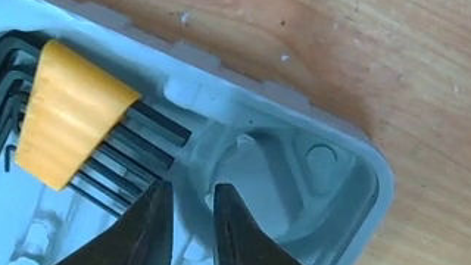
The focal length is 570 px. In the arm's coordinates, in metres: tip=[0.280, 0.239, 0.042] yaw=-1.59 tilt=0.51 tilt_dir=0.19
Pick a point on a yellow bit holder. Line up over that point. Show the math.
Yellow bit holder: at (78, 100)
Spot straight below the gripper: (199, 175)
Error right in the image ≈ -0.029 m
Error up in the image ≈ 0.024 m
Image right, in the arm's axes = (cos(yaw), sin(yaw)) = (cos(-1.59), sin(-1.59)) = (-0.019, -1.000)
Image up, in the arm's axes = (-sin(yaw), cos(yaw)) = (1.000, -0.019)
Move = error right × image right + error up × image up = -0.029 × (-0.019, -1.000) + 0.024 × (1.000, -0.019) = (0.025, 0.029) m
Target = tip + move = (0.280, 0.239) + (0.025, 0.029) = (0.305, 0.268) m
Length of the move = √(0.025² + 0.029²) = 0.038 m
Lined up to begin with (within 0.02 m)? 0.038 ≥ 0.02, so no
